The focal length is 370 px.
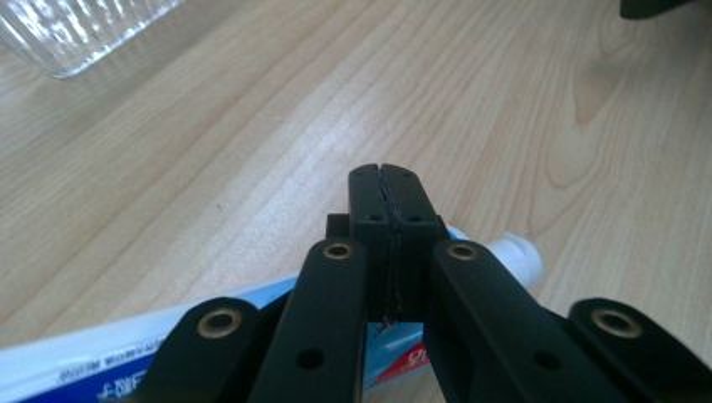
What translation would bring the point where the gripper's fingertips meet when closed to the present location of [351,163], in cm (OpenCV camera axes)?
(-1.2, -1.7, 3.7)

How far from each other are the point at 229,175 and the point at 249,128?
0.022 metres

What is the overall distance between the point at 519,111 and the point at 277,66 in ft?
0.378

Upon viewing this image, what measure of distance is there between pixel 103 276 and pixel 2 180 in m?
0.051

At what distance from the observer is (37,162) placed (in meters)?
0.130

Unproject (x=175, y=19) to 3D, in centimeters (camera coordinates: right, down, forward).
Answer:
(-8.2, -8.3, 16.5)

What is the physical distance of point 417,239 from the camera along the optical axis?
8.4cm

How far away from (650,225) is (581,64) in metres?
0.092

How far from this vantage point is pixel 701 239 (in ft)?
0.527

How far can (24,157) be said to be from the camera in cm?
13.0

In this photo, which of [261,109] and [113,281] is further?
[261,109]

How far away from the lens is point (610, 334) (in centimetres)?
5.7

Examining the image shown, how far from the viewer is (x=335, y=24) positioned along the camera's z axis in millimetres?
179

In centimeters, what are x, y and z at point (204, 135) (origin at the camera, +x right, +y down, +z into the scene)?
(-6.0, -2.6, 14.4)

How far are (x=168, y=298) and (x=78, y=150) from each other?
0.067 m

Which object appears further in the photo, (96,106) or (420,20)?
(420,20)

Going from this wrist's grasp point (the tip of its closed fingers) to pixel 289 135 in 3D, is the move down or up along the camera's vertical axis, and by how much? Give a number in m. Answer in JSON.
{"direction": "up", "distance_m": 0.029}

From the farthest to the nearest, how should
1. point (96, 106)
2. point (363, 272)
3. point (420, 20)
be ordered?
1. point (420, 20)
2. point (96, 106)
3. point (363, 272)

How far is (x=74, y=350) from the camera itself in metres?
0.089

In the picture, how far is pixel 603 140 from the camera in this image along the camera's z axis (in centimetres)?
17.5

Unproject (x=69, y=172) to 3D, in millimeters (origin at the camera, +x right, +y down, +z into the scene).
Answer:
(-103, -11, 130)

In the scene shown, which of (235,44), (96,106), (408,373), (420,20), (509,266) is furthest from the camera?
(420,20)

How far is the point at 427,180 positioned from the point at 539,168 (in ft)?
0.178

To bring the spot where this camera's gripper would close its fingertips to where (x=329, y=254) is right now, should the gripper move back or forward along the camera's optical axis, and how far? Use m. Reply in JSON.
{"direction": "back", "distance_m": 0.036}

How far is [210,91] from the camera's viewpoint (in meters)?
0.152

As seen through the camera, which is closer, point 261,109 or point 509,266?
point 509,266

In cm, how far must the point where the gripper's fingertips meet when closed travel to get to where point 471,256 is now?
4.0
